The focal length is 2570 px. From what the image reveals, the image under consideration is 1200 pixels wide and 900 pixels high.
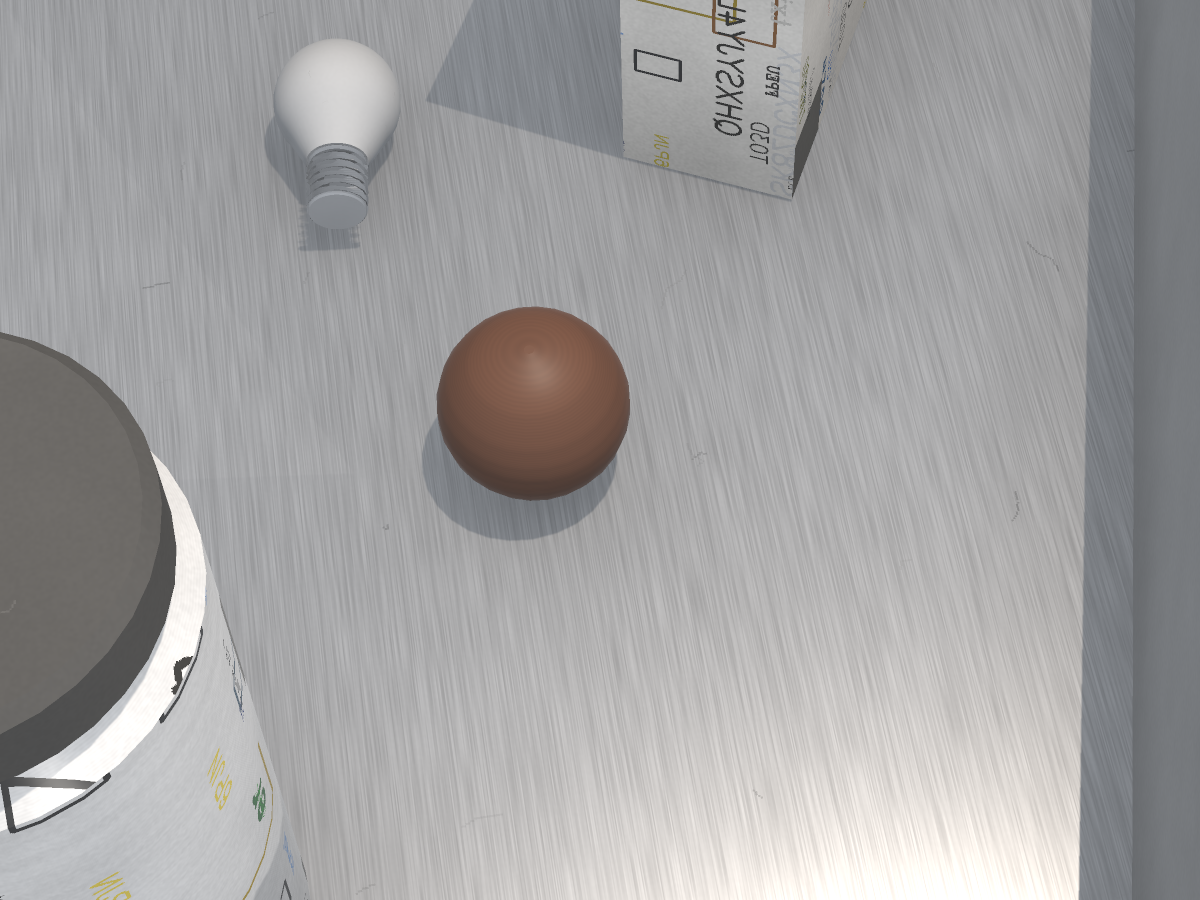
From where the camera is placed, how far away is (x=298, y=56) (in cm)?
49.8

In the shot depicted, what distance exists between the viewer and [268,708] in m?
0.449

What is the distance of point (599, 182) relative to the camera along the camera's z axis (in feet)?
1.666

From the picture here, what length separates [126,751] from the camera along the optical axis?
0.315m

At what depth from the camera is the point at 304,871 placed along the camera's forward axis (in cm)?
42.3

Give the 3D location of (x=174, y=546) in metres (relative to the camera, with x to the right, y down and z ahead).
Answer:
(-0.053, 0.012, 0.320)

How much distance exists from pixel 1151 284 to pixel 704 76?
91 millimetres

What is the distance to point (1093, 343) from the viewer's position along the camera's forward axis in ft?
1.592

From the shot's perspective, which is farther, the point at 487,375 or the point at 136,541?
the point at 487,375

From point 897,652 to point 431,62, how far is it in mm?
161

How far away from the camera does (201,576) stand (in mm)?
327

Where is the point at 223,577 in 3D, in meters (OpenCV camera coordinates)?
(-0.068, 0.023, 0.463)

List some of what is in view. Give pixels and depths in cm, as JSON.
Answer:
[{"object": "ball", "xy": [533, 403], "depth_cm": 44.3}]

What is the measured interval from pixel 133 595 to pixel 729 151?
222 mm

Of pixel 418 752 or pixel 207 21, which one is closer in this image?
pixel 418 752

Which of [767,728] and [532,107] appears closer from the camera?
[767,728]

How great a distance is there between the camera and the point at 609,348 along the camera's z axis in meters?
0.456

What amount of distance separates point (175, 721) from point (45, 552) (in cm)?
3.0
